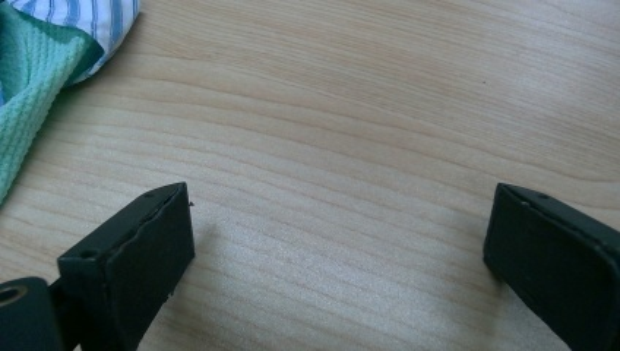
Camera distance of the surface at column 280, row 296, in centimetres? 9.0 cm
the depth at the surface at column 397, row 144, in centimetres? 11.3 cm
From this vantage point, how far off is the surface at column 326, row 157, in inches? 4.4 in
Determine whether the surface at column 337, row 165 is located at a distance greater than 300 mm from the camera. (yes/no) no
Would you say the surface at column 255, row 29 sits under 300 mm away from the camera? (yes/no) yes
